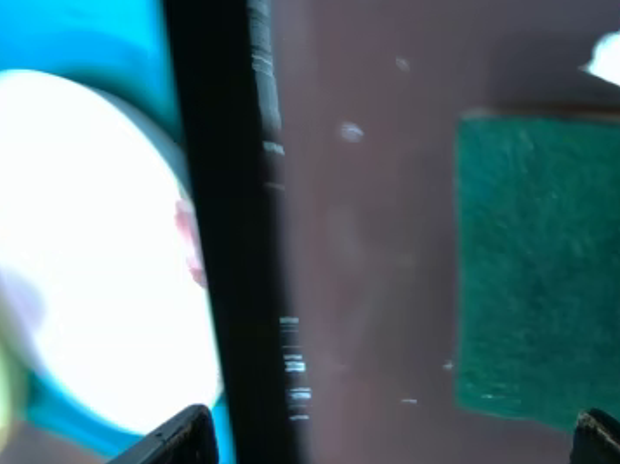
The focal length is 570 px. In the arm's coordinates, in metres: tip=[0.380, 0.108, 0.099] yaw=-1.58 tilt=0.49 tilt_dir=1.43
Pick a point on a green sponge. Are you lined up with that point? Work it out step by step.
Green sponge: pixel (561, 268)
Where the gripper would land: (522, 268)
Error right in the image: about 0.011 m
Error up in the image: about 0.002 m
Image right, in the arm's axes = (cos(yaw), sin(yaw)) = (cos(-1.58), sin(-1.58)) = (-0.009, -1.000)
Image up, in the arm's axes = (-sin(yaw), cos(yaw)) = (1.000, -0.009)
Move = error right * image right + error up * image up = 0.011 * (-0.009, -1.000) + 0.002 * (1.000, -0.009) = (0.002, -0.011) m
Target = tip + move = (0.380, 0.108) + (0.002, -0.011) = (0.382, 0.097) m
Length of the move = sqrt(0.002^2 + (-0.011)^2) = 0.011 m
Lined up (within 0.02 m)? 0.011 < 0.02, so yes
